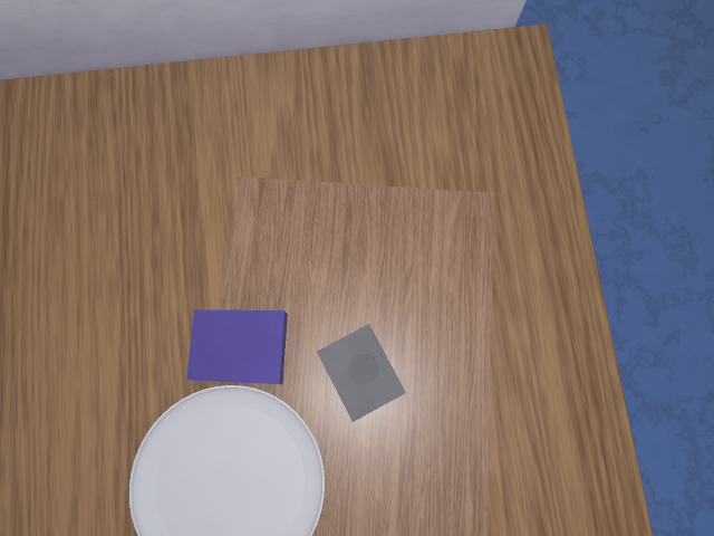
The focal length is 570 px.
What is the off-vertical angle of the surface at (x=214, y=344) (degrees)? approximately 75 deg
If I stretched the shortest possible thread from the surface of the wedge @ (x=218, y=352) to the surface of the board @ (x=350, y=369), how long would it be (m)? approximately 0.04 m
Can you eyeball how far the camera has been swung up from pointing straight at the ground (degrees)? approximately 12 deg
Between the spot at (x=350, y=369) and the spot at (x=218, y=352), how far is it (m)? approximately 0.15 m
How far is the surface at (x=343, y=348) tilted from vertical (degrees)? approximately 90 deg
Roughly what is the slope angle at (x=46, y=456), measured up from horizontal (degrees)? approximately 0 deg
